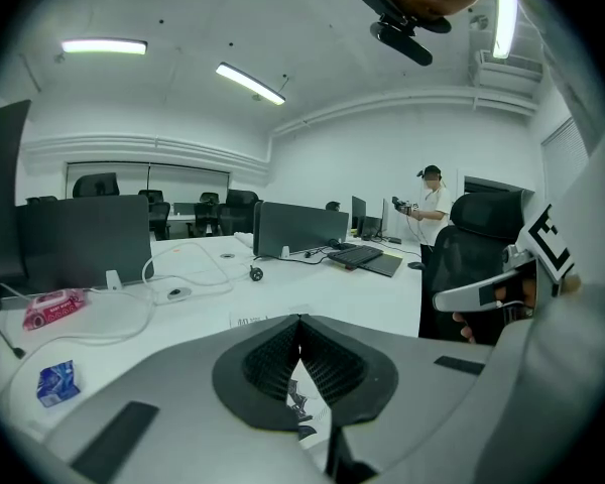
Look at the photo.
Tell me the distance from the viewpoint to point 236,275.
48.3 cm

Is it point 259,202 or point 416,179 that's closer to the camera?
Point 259,202

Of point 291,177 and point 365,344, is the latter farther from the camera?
No

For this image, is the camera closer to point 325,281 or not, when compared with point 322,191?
Yes

